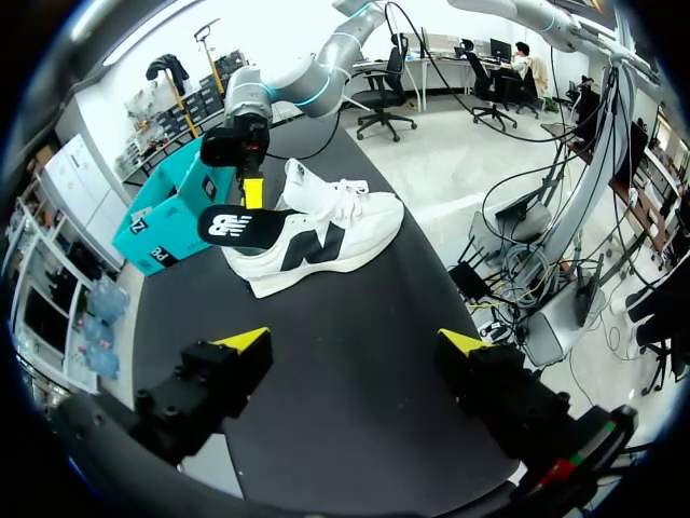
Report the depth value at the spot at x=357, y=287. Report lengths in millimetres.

Maybe 335 millimetres.

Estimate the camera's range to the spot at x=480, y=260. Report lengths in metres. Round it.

Maybe 0.97 metres.

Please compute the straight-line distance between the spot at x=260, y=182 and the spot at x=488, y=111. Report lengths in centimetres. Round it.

Around 299 centimetres.

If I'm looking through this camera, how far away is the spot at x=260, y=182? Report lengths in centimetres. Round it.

28 centimetres.

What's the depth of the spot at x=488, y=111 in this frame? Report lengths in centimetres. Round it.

199 centimetres from the camera.

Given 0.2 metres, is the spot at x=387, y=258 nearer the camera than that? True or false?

False

